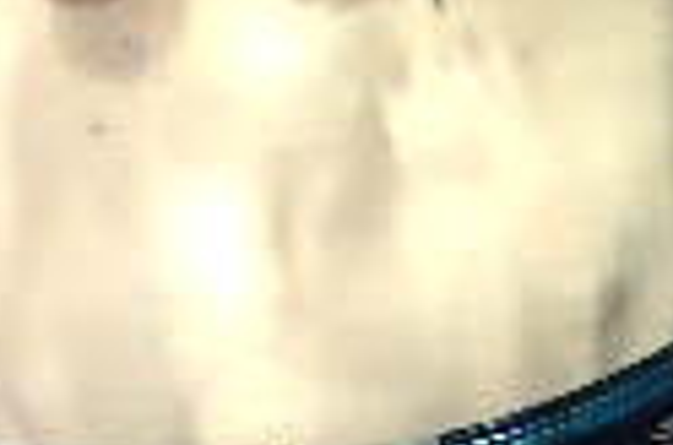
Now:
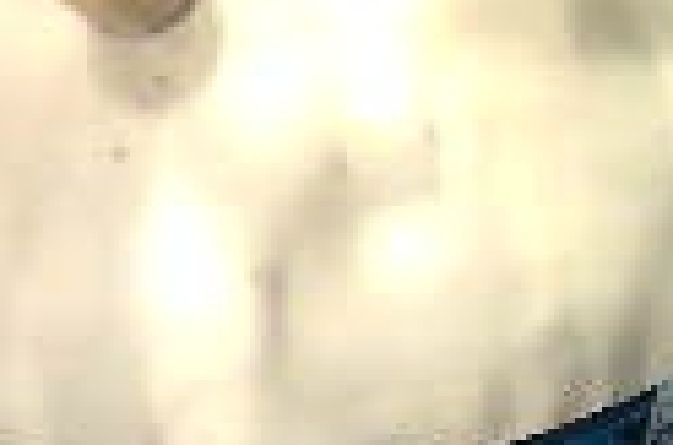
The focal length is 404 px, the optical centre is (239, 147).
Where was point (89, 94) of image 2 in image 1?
[60, 72]
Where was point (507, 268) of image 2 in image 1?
[538, 202]
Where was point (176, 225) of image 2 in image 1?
[167, 196]
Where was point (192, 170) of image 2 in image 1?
[176, 135]
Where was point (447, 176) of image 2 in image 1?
[458, 105]
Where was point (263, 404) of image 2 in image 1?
[285, 377]
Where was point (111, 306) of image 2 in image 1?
[114, 290]
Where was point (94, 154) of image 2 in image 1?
[75, 132]
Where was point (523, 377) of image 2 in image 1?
[567, 321]
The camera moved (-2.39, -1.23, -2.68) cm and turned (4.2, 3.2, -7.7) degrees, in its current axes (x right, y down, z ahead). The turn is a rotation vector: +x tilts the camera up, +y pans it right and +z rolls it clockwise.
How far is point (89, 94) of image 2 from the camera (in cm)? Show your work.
Match in image 1: (60, 72)
Lens distortion: too large to triangulate
Estimated depth ≈ 31.6 cm
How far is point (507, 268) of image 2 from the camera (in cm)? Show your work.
Match in image 1: (538, 202)
Lens distortion: too large to triangulate
Estimated depth ≈ 27.0 cm
